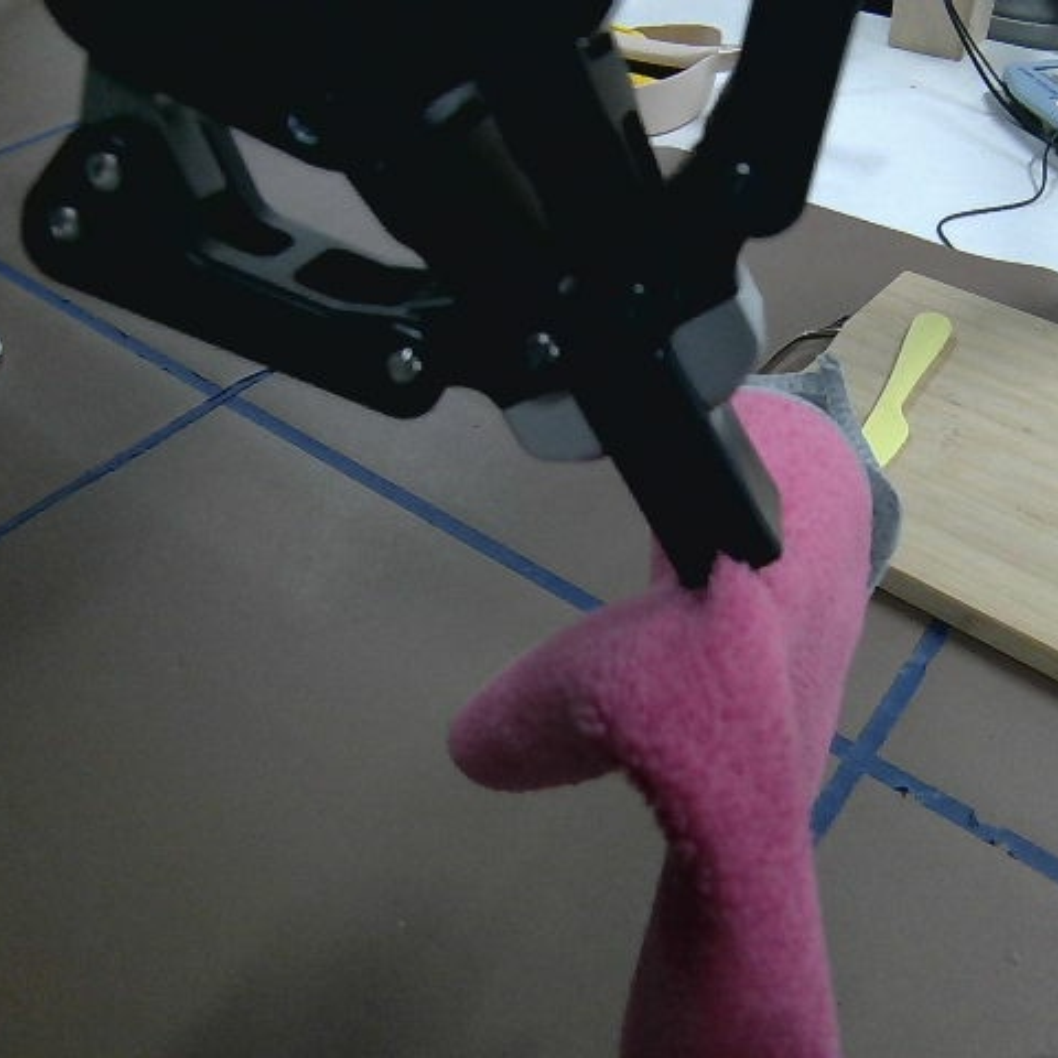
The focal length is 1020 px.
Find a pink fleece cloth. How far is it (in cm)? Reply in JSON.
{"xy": [776, 629], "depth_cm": 18.9}
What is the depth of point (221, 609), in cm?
46.6
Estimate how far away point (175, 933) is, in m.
0.36
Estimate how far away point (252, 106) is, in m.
0.14
